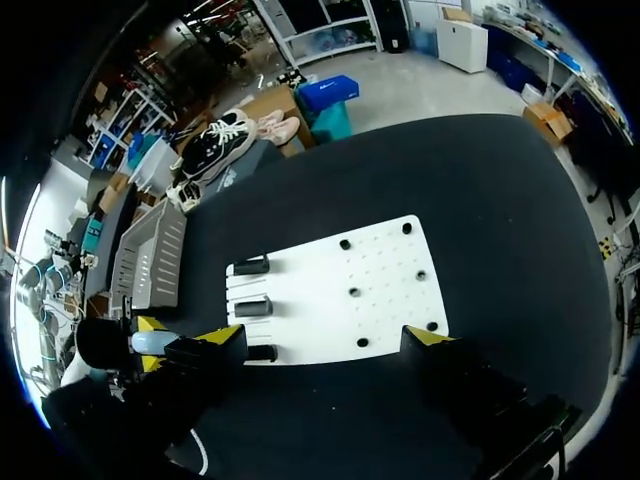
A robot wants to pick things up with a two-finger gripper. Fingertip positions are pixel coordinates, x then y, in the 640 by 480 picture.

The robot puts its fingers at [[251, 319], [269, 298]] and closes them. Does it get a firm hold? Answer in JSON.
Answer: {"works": false, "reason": "finger_hits_object"}

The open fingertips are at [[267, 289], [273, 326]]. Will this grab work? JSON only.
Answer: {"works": true}

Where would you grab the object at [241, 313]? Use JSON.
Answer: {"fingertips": [[259, 294], [262, 324]]}

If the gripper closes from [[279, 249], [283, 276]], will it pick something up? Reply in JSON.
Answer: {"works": false, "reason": "slips"}

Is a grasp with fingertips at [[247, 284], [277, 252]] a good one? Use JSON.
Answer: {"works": false, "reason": "slips"}

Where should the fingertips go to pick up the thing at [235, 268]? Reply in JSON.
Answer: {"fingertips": [[256, 255], [257, 282]]}

